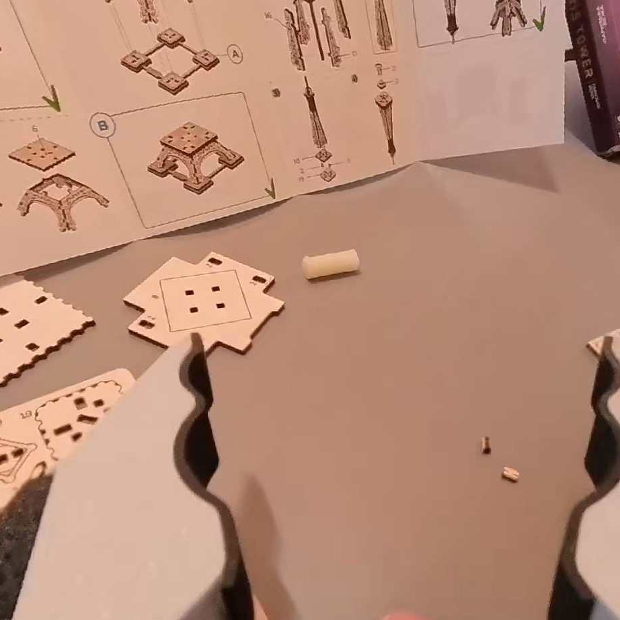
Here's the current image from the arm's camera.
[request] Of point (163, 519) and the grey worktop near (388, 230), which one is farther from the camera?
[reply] grey worktop near (388, 230)
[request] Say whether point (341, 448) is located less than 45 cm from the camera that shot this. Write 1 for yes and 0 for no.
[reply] 1
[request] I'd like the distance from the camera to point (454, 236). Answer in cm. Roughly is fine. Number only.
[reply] 29
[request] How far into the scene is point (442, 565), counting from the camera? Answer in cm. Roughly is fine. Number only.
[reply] 16
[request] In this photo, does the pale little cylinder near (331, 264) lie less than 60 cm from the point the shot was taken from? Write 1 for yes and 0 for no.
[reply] 1
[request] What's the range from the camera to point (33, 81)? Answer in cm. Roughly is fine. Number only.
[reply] 26
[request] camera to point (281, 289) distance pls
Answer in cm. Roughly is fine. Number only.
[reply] 26
